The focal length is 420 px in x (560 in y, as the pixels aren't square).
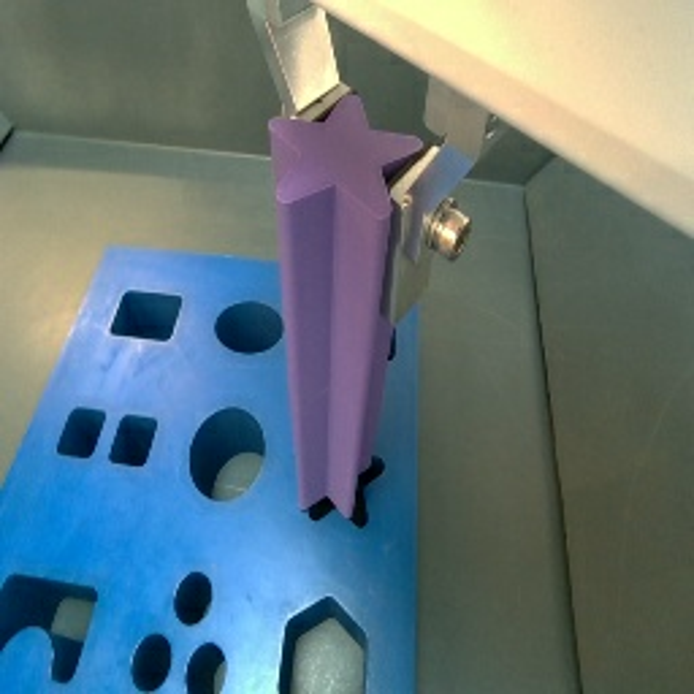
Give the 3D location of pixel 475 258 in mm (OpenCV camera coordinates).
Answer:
(120, -58, 373)

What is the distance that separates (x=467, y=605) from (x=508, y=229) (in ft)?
0.827

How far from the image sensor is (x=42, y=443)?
0.812ft

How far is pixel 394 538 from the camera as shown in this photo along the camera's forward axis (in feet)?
0.730

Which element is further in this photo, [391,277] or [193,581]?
[193,581]

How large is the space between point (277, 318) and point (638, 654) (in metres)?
0.249

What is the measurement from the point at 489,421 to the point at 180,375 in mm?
215

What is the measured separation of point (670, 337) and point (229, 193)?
1.195 ft

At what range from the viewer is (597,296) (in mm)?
301

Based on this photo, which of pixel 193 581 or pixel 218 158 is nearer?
pixel 193 581

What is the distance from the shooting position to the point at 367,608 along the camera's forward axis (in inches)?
8.19

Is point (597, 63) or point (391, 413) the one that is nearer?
point (597, 63)

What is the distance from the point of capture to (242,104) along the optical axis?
0.406 metres

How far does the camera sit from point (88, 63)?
0.406 metres

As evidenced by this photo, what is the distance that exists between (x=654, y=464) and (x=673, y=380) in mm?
39

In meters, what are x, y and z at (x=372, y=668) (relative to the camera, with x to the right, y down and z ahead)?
(0.016, 0.113, 0.197)

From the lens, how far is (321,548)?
0.723ft

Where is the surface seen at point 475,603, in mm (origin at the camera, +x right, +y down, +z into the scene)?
(83, 117, 254)

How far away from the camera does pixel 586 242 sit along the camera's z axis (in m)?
0.324

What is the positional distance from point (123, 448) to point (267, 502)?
97 millimetres

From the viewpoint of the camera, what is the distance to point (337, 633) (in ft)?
0.813

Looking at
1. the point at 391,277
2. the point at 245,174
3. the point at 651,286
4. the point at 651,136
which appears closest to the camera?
the point at 651,136

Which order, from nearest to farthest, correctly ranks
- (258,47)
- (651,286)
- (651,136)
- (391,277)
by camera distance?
(651,136)
(391,277)
(651,286)
(258,47)
